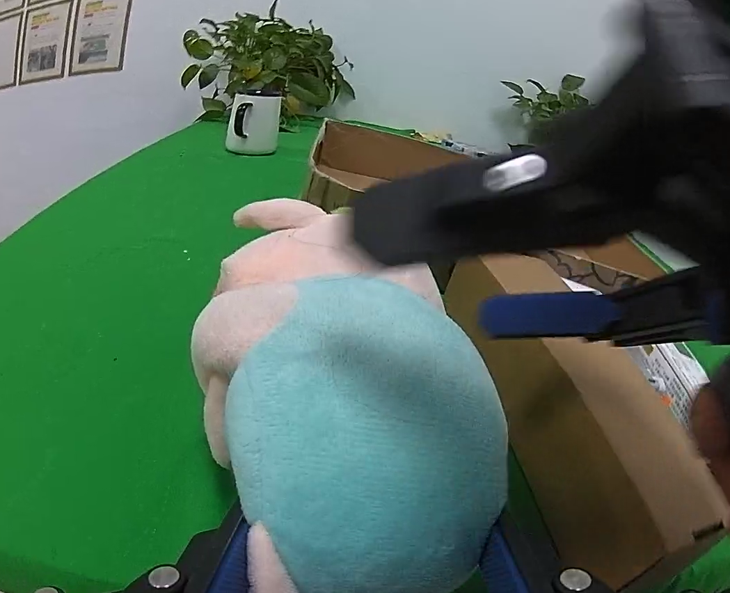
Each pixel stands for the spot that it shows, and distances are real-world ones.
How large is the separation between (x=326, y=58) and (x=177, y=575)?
135.2cm

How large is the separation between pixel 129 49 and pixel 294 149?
1.04m

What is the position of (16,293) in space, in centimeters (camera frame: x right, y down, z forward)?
(-25.3, -1.8, 23.7)

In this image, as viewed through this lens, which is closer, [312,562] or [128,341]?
[312,562]

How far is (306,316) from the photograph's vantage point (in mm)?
104

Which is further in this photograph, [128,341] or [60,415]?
[128,341]

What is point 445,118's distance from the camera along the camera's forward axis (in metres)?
1.30

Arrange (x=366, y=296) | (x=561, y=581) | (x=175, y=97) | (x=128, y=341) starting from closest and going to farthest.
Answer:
(x=561, y=581), (x=366, y=296), (x=128, y=341), (x=175, y=97)

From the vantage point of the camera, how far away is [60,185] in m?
1.36

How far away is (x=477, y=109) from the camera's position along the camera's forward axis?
127.7 centimetres

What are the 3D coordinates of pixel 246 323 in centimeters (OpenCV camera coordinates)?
(-3.1, 0.7, 10.9)

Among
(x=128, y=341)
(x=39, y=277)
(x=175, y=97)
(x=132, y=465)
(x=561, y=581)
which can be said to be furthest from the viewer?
(x=175, y=97)

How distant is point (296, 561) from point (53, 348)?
0.21 metres

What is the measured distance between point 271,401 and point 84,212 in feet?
1.31

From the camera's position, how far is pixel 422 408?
94mm

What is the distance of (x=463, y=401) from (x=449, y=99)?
4.493 feet

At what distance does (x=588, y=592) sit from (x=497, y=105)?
1443mm

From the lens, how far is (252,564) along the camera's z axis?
0.08 metres

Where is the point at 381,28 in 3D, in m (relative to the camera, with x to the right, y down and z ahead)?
(0.048, -0.853, 1.158)

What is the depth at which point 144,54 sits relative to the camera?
1.17 metres

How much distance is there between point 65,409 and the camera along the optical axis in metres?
0.17

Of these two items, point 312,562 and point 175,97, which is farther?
point 175,97

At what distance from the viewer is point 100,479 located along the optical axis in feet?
0.48
